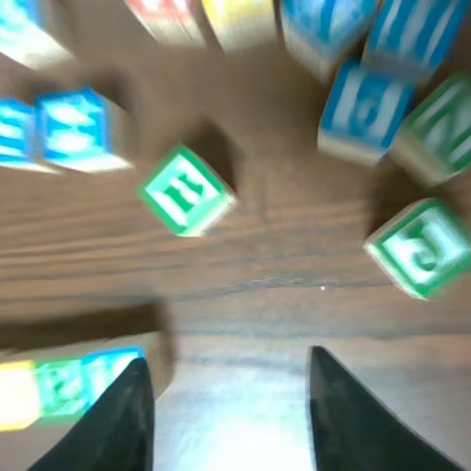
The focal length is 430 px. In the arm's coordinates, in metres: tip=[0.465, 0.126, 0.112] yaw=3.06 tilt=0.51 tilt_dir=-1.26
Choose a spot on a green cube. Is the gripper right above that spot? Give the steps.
Green cube: pixel (185, 194)
Spot straight below the gripper: (269, 313)
Gap right in the picture ≈ -0.034 m
Gap up in the picture ≈ 0.055 m
Picture right, in the arm's axes = (cos(yaw), sin(yaw)) = (cos(3.06), sin(3.06)) = (-0.997, 0.082)
Picture up, in the arm's axes = (-sin(yaw), cos(yaw)) = (-0.082, -0.997)
Move = gap right × picture right + gap up × picture up = -0.034 × (-0.997, 0.082) + 0.055 × (-0.082, -0.997) = (0.029, -0.058) m
Goal = tip + move = (0.465, 0.126) + (0.029, -0.058) = (0.494, 0.068) m
Distance to move = √(0.029² + (-0.058)²) = 0.065 m
Lined up (within 0.02 m)? 0.065 ≥ 0.02, so no
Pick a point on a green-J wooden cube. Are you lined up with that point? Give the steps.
Green-J wooden cube: pixel (423, 249)
Spot straight below the gripper: (269, 313)
Gap right in the picture ≈ 0.064 m
Gap up in the picture ≈ 0.032 m
Picture right, in the arm's axes = (cos(yaw), sin(yaw)) = (cos(3.06), sin(3.06)) = (-0.997, 0.082)
Picture up, in the arm's axes = (-sin(yaw), cos(yaw)) = (-0.082, -0.997)
Move = gap right × picture right + gap up × picture up = 0.064 × (-0.997, 0.082) + 0.032 × (-0.082, -0.997) = (-0.066, -0.027) m
Goal = tip + move = (0.465, 0.126) + (-0.066, -0.027) = (0.399, 0.099) m
Distance to move = √((-0.066)² + (-0.027)²) = 0.071 m
Lined up (within 0.02 m)? 0.071 ≥ 0.02, so no
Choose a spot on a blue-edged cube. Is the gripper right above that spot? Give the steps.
Blue-edged cube: pixel (368, 102)
Spot straight below the gripper: (269, 313)
Gap right in the picture ≈ 0.044 m
Gap up in the picture ≈ 0.091 m
Picture right, in the arm's axes = (cos(yaw), sin(yaw)) = (cos(3.06), sin(3.06)) = (-0.997, 0.082)
Picture up, in the arm's axes = (-sin(yaw), cos(yaw)) = (-0.082, -0.997)
Move = gap right × picture right + gap up × picture up = 0.044 × (-0.997, 0.082) + 0.091 × (-0.082, -0.997) = (-0.051, -0.087) m
Goal = tip + move = (0.465, 0.126) + (-0.051, -0.087) = (0.414, 0.039) m
Distance to move = √((-0.051)² + (-0.087)²) = 0.101 m
Lined up (within 0.02 m)? 0.101 ≥ 0.02, so no
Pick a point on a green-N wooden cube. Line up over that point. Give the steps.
Green-N wooden cube: pixel (454, 126)
Spot straight below the gripper: (269, 313)
Gap right in the picture ≈ 0.076 m
Gap up in the picture ≈ 0.079 m
Picture right, in the arm's axes = (cos(yaw), sin(yaw)) = (cos(3.06), sin(3.06)) = (-0.997, 0.082)
Picture up, in the arm's axes = (-sin(yaw), cos(yaw)) = (-0.082, -0.997)
Move = gap right × picture right + gap up × picture up = 0.076 × (-0.997, 0.082) + 0.079 × (-0.082, -0.997) = (-0.082, -0.073) m
Goal = tip + move = (0.465, 0.126) + (-0.082, -0.073) = (0.383, 0.053) m
Distance to move = √((-0.082)² + (-0.073)²) = 0.110 m
Lined up before the move (within 0.02 m)? 0.110 ≥ 0.02, so no
